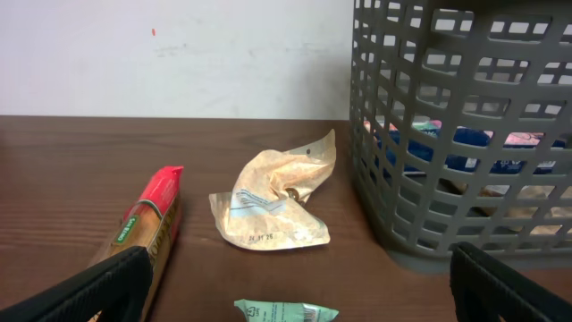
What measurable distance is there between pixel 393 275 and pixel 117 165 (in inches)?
16.57

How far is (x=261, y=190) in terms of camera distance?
33.6cm

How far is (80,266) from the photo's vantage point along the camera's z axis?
292 mm

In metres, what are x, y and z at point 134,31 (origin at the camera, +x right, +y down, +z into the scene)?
(-0.284, -0.241, 0.534)

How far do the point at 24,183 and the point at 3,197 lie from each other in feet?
0.101

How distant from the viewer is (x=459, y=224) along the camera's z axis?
9.45 inches

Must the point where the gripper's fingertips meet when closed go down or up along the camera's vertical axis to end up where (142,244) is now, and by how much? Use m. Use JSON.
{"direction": "down", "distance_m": 0.035}

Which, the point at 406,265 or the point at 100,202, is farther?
the point at 100,202

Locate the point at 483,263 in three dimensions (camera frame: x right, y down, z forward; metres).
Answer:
(0.049, 0.025, 0.072)

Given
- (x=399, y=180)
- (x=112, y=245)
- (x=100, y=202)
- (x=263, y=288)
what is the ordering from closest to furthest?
1. (x=112, y=245)
2. (x=399, y=180)
3. (x=263, y=288)
4. (x=100, y=202)

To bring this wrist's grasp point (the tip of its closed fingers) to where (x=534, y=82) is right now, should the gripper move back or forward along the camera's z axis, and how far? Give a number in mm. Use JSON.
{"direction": "forward", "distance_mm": 71}

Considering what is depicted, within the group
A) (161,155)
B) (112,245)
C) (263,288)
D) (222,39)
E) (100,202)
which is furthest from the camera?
(222,39)

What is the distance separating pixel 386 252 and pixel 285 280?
0.117m

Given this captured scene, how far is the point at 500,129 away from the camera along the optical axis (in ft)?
0.606

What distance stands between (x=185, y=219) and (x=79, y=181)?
0.623 ft

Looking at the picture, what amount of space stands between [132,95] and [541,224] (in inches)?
26.25

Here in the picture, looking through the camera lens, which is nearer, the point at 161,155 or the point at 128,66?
the point at 161,155

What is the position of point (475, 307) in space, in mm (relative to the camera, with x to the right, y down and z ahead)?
(41, 32, 63)

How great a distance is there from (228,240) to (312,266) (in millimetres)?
92

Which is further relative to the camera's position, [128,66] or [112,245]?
[128,66]

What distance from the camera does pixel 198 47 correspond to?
0.551 m

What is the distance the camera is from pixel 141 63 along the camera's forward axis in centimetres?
56.4

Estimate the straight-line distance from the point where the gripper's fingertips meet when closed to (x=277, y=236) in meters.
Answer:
0.202

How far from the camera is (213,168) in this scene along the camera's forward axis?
1.496 feet

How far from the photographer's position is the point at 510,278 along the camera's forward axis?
0.211 ft

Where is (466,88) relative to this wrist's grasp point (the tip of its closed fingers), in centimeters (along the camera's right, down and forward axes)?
(11.0, -7.8, 8.1)

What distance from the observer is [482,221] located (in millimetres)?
239
